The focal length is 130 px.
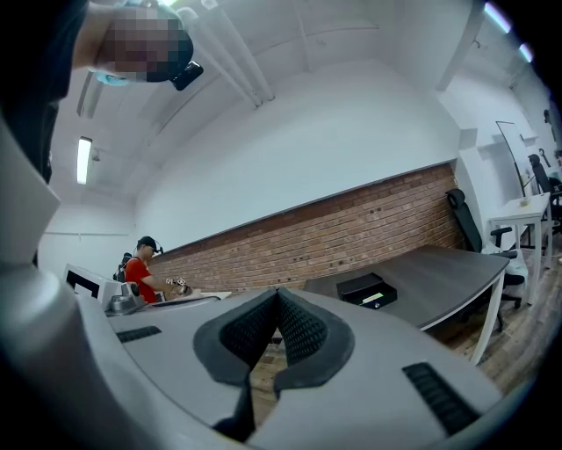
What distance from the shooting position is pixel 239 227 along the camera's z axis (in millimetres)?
1425

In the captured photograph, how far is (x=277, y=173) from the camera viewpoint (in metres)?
1.170

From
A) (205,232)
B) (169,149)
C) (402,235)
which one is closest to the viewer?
(402,235)

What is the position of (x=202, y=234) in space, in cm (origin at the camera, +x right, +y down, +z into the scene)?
(-91.9, 15.0, 144.6)

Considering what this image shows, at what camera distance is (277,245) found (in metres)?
1.274

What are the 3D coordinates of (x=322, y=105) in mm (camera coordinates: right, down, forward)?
(444, -1197, 1061)

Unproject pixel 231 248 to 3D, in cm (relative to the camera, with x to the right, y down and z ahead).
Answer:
(-54.8, 30.4, 144.5)

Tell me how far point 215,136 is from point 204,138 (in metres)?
0.250

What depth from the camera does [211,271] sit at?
153.5 cm

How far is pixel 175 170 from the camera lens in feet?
5.773

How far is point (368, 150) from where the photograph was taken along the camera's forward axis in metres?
0.918

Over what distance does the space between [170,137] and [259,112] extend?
1632mm

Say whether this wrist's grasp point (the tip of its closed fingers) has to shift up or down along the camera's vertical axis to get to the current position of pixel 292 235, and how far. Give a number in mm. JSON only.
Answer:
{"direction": "down", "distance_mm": 81}

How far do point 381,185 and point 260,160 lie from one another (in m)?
1.163

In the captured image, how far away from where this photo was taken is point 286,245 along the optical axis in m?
1.242

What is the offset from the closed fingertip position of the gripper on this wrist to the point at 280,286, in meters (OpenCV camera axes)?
(0.018, 0.585, 1.127)

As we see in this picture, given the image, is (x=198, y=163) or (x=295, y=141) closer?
(x=295, y=141)

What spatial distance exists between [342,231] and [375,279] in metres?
0.543

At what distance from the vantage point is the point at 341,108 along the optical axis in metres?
1.000

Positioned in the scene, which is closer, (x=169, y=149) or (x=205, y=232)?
(x=205, y=232)

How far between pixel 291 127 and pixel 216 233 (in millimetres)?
1361

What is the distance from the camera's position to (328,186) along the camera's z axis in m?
1.020

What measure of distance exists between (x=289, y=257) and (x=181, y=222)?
5.078 ft

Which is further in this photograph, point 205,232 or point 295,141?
point 205,232

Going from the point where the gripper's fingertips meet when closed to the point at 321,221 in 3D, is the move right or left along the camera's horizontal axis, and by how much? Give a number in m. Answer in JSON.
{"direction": "right", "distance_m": 0.386}

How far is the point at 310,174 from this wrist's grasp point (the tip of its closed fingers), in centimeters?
110.3

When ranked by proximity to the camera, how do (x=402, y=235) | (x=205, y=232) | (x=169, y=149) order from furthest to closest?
1. (x=169, y=149)
2. (x=205, y=232)
3. (x=402, y=235)
